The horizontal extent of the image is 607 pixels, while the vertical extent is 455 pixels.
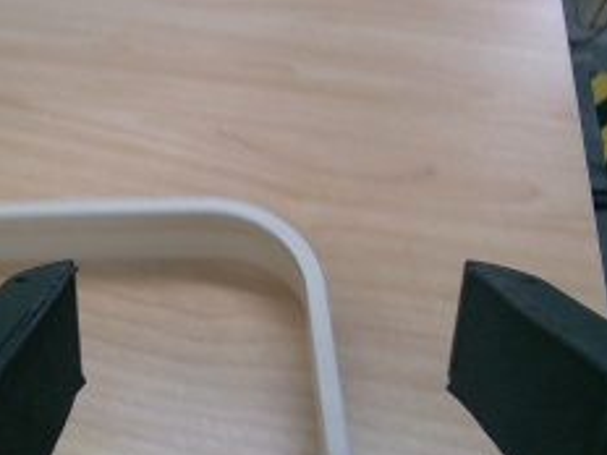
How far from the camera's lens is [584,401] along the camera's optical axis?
0.245 feet

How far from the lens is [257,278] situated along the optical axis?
212 millimetres

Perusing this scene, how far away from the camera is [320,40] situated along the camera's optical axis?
0.318 metres

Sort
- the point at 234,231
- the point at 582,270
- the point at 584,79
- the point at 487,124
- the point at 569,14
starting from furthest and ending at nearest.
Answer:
1. the point at 569,14
2. the point at 584,79
3. the point at 487,124
4. the point at 582,270
5. the point at 234,231

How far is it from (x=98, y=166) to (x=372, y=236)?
0.404 feet

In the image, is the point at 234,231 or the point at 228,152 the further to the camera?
the point at 228,152

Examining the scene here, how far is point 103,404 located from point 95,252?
0.204 ft

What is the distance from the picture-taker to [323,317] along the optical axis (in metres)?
0.181

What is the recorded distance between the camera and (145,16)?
325 mm

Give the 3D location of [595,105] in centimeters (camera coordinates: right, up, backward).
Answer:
(59.0, 24.8, -128.6)

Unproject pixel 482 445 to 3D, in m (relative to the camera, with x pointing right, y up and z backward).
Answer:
(0.054, -0.068, -0.182)

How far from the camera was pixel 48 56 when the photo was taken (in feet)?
0.972

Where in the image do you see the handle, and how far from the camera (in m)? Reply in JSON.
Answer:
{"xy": [323, 377], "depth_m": 0.171}

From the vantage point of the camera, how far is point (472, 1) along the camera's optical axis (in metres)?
0.353

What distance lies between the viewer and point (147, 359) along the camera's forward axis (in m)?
0.187

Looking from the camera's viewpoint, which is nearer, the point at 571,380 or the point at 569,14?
the point at 571,380

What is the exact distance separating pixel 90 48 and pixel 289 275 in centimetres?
18.7
